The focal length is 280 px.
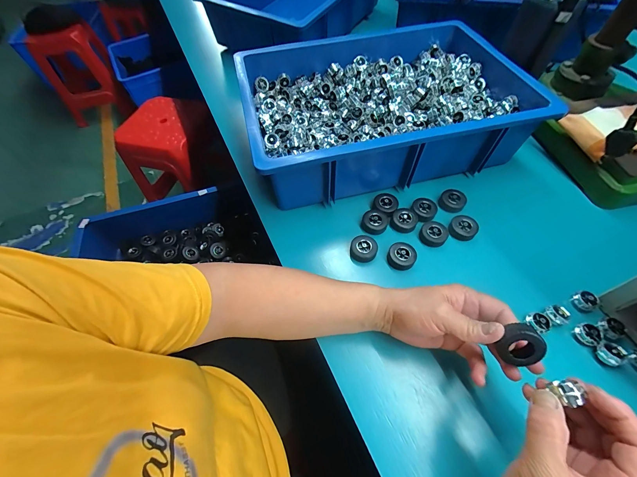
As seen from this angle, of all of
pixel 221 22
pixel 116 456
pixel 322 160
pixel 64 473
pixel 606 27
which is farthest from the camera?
pixel 221 22

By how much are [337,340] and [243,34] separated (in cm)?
92.6

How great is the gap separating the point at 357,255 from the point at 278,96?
0.367 metres

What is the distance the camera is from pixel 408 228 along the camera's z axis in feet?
1.380

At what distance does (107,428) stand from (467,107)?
23.63 inches

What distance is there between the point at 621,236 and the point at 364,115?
46.8 centimetres

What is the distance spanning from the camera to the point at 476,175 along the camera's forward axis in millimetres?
492

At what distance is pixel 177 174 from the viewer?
44.09 inches

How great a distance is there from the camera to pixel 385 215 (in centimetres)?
43.2

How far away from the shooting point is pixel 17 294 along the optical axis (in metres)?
0.178

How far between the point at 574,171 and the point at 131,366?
0.658m

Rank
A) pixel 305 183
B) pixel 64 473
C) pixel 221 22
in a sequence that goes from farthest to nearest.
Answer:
1. pixel 221 22
2. pixel 305 183
3. pixel 64 473

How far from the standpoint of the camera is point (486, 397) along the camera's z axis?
31.3 centimetres

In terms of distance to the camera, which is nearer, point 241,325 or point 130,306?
point 130,306

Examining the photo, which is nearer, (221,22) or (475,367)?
(475,367)

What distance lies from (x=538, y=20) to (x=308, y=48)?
0.383m

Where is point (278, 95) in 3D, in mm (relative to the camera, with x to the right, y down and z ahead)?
(-80, -283, 558)

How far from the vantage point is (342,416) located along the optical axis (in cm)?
50.3

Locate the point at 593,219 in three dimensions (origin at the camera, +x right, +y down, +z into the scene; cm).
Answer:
(45.9, -3.1, 47.0)

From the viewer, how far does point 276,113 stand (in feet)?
1.731

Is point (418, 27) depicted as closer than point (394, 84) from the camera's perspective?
No

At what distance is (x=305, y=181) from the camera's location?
1.283 ft

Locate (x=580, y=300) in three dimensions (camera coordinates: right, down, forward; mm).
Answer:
(330, 78, 354)
